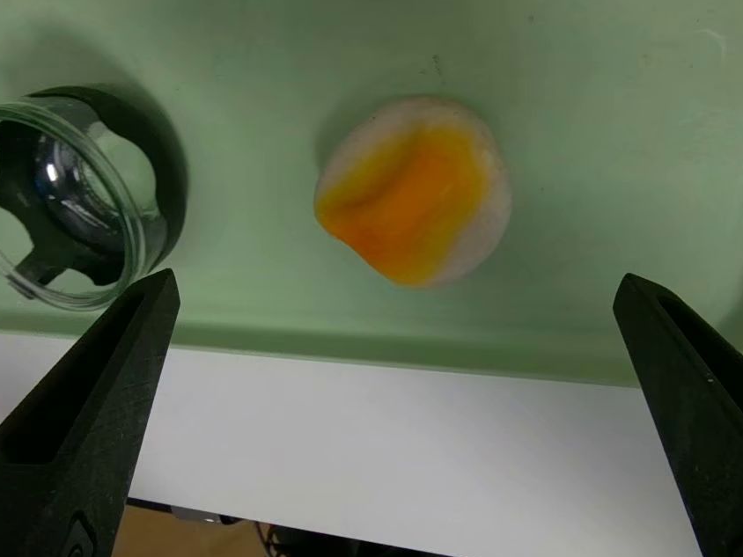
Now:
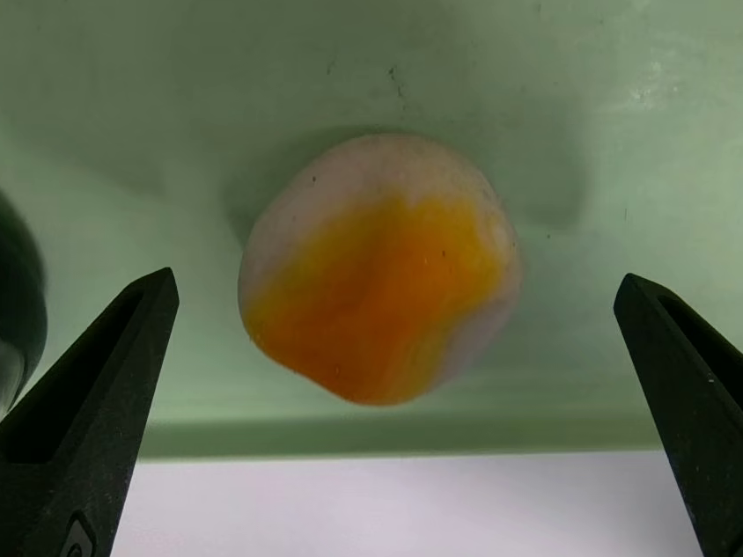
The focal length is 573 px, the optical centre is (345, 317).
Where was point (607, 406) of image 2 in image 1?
[593, 349]
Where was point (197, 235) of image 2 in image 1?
[295, 168]
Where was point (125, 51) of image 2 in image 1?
[270, 34]
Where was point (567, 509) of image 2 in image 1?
[563, 457]
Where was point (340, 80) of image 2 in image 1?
[401, 61]
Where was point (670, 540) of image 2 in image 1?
[658, 508]
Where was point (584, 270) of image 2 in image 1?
[569, 219]
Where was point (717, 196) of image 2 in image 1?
[668, 165]
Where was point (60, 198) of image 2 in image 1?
[210, 133]
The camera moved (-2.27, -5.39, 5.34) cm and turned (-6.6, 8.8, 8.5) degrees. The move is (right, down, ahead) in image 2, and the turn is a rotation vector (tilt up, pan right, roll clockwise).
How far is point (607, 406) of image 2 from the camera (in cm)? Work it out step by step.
Same point in image 1: (593, 349)
Lens distortion: small
Corrected for the turn = (593, 349) rotated by (6.6, -8.8, -8.5) degrees = (492, 254)
Shift in y = 254 − 406 = -152 px
Pixels from centre = 254 − 317 = -63 px
Depth = (focal length × move down − pixels from centre × move ahead) / shift = (573 × (-5.39) − (-63) × 5.34) / (-152) = (-3088.47 − (-336.42)) / (-152) = -2752.05 / (-152) = 18.1 cm
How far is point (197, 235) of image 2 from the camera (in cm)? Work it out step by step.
Same point in image 1: (295, 168)
Lens distortion: small
Corrected for the turn = (295, 168) rotated by (6.6, -8.8, -8.5) degrees = (173, 106)
Shift in y = 106 − 235 = -129 px
Pixels from centre = 106 − 317 = -211 px
Depth = (focal length × move down − pixels from centre × move ahead) / shift = (573 × (-5.39) − (-211) × 5.34) / (-129) = (-3088.47 − (-1126.74)) / (-129) = -1961.73 / (-129) = 15.2 cm
